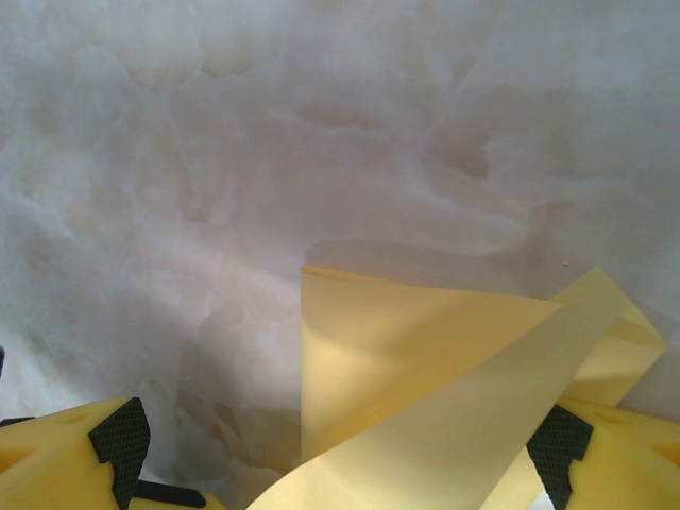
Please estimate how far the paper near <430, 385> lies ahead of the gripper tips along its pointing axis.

7 mm

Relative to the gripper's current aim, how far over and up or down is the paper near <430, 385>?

Right: 21 mm and up: 3 mm

